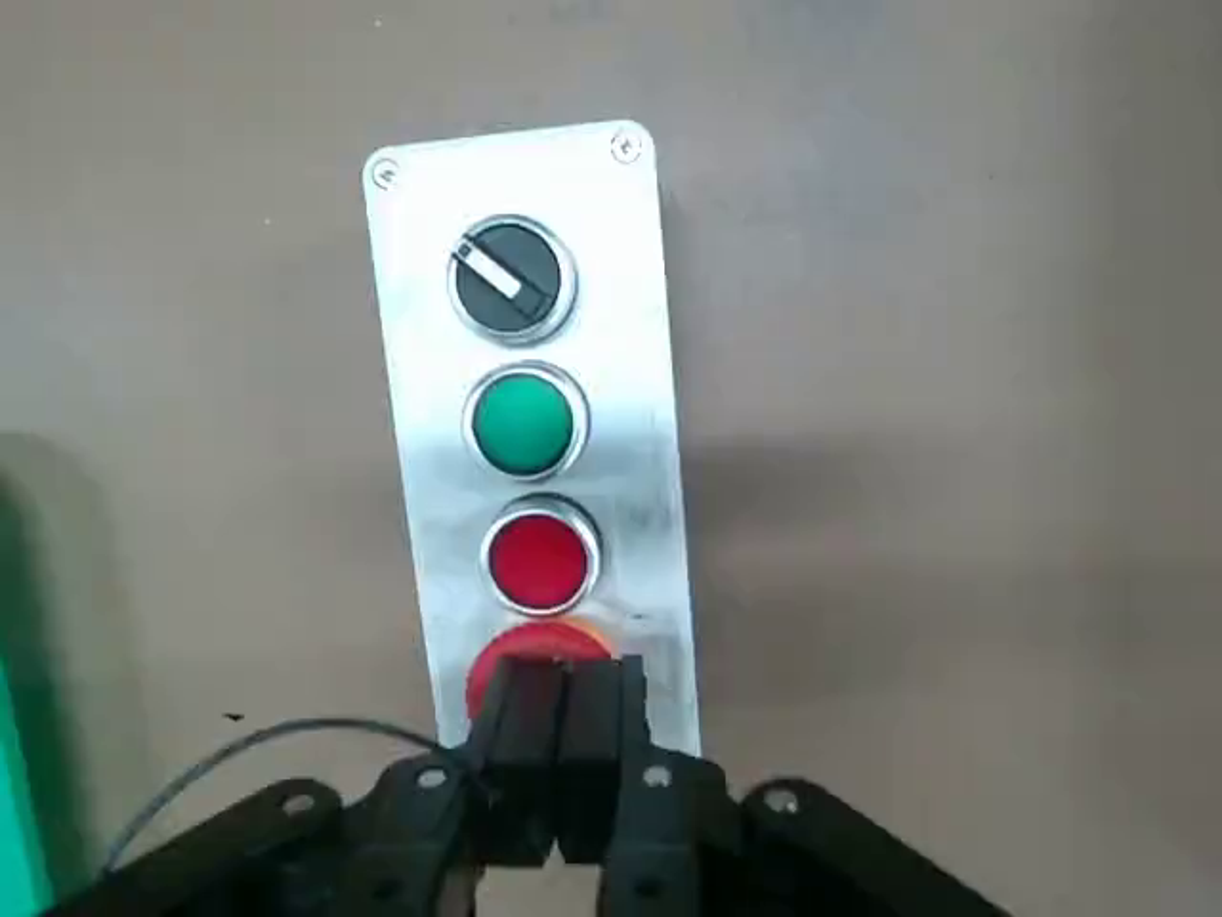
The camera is 25 centimetres above the work surface.
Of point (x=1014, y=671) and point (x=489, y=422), point (x=1014, y=671) is lower.
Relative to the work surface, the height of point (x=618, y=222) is 7 centimetres.
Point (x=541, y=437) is 8 centimetres above the work surface.
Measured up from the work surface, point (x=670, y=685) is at 7 centimetres.
